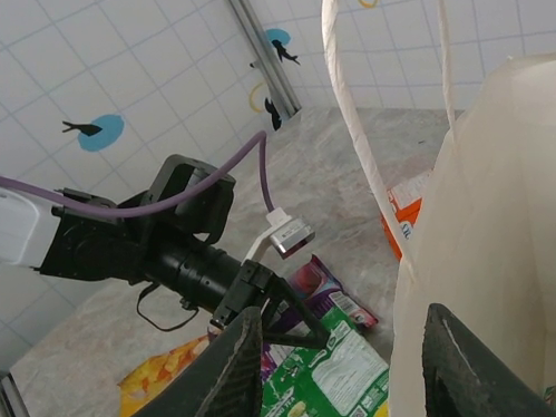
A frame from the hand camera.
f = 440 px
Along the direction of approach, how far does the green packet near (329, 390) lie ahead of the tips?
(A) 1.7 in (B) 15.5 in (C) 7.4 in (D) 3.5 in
C
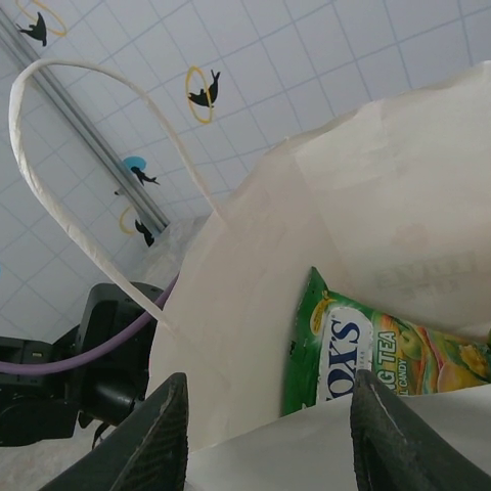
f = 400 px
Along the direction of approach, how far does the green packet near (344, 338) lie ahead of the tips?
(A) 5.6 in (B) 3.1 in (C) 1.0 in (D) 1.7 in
A
